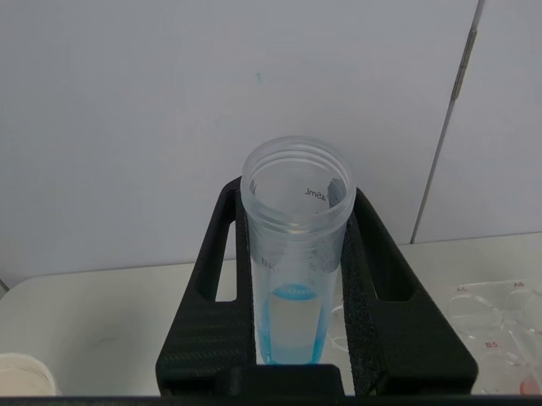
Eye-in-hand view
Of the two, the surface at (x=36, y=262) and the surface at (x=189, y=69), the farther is the surface at (x=36, y=262).
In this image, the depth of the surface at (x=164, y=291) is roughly 34.8 centimeters.
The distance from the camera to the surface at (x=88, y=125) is 25.8 centimeters.
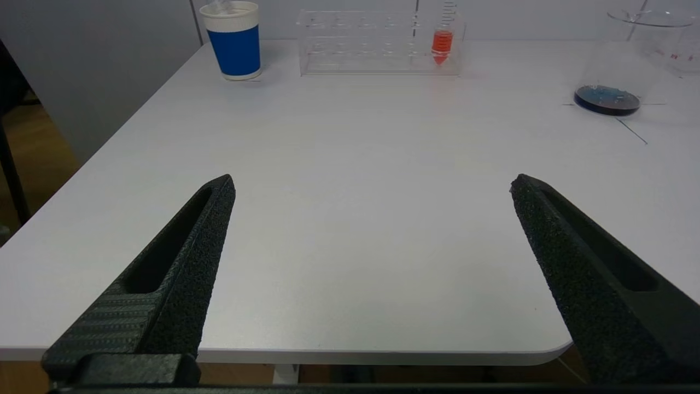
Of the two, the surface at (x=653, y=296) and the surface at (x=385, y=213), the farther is the surface at (x=385, y=213).
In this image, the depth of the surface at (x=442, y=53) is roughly 51.6 centimeters.
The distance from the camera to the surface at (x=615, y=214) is 29.7 centimeters.
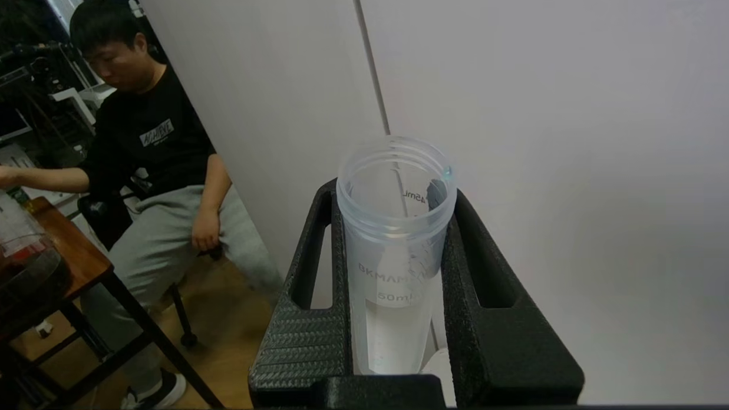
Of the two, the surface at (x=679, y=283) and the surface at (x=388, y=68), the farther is the surface at (x=388, y=68).
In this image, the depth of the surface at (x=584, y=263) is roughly 28.8 centimeters.
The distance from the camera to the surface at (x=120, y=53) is 105.8 centimeters.
